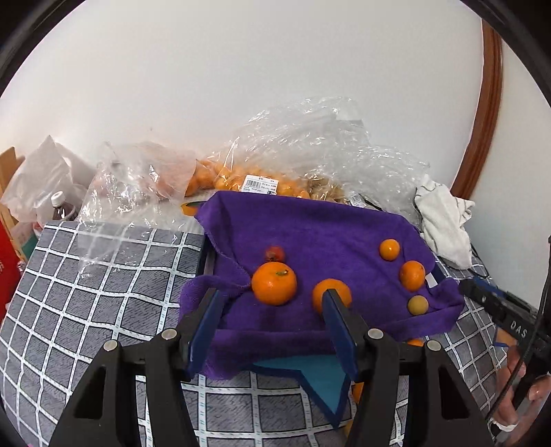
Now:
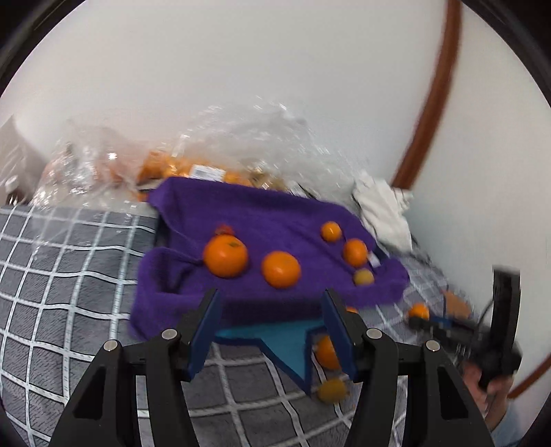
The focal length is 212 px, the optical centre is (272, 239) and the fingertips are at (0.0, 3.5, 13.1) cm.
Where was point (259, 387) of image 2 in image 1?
[288, 418]
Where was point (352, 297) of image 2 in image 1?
[403, 328]
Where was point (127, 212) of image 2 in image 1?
[175, 229]
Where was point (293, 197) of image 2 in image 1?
[351, 208]
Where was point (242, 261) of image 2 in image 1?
[290, 289]
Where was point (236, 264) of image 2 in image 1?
[282, 294]
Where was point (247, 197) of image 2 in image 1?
[302, 210]
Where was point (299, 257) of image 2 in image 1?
[353, 279]
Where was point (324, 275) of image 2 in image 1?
[377, 300]
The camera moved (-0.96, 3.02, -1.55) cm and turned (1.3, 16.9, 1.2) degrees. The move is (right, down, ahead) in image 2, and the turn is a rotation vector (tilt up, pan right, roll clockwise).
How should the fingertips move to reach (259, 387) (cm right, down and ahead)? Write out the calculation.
Match in image 1: (288, 418)
Lens distortion: too large to triangulate
Depth ≈ 13.1 cm
Right of the camera ≈ -1.0 cm
Down from the camera ≈ 11.2 cm
From the fingertips = (right, down, depth) - fingertips = (-1.0, 11.2, 13.1) - (0.0, 3.5, 13.1) = (-1.0, 7.7, 0.0) cm
Between the fingers? no
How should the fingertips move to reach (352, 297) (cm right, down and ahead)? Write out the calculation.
Match in image 1: (403, 328)
Lens distortion: too large to triangulate
Depth ≈ 21.2 cm
Right of the camera ≈ 8.7 cm
Down from the camera ≈ 6.3 cm
From the fingertips = (right, down, depth) - fingertips = (8.7, 6.3, 21.2) - (0.0, 3.5, 13.1) = (8.7, 2.8, 8.1) cm
Between the fingers? no
